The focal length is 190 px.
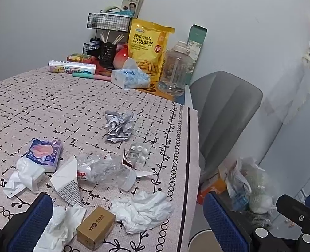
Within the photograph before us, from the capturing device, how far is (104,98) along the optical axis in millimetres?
577

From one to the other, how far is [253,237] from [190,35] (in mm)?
1078

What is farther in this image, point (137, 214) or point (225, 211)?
point (137, 214)

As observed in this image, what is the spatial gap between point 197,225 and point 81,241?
114.5 centimetres

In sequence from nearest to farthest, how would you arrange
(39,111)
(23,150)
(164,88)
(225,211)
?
(225,211)
(23,150)
(39,111)
(164,88)

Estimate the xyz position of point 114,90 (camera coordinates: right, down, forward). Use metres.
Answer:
(-0.144, -0.130, 0.660)

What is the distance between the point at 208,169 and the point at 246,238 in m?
0.872

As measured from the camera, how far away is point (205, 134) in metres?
1.073

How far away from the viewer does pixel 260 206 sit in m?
0.886

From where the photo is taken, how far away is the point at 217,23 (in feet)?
3.192

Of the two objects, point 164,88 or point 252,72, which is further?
point 252,72

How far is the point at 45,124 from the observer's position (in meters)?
0.370

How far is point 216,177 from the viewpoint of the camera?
3.991ft

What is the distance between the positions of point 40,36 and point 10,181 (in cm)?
140.5

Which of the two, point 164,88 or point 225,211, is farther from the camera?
point 164,88

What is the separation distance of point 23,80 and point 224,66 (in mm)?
1063

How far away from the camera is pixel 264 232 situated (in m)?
0.066

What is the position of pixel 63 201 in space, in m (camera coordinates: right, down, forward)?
(-0.127, 0.106, 0.228)

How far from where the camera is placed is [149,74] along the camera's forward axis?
0.884 m

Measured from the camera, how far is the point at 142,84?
744 millimetres

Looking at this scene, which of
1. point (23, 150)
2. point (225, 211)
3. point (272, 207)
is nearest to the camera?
point (225, 211)

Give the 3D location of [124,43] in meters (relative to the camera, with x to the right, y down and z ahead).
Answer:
(-0.151, -0.451, 0.956)

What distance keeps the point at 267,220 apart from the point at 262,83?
82.3 cm
